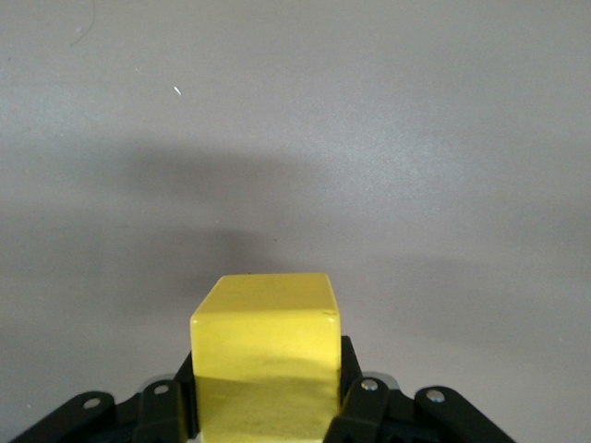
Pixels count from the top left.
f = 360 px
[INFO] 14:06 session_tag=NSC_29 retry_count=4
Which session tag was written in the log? The session tag in the log is NSC_29.
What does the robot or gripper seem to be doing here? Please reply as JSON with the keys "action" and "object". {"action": "holding", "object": "yellow block"}
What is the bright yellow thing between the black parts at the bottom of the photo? It is a plain yellow block with slightly rounded edges.
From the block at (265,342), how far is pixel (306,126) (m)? I get 0.177 m.
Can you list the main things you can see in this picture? Yellow block, black gripper fingers, grey surface
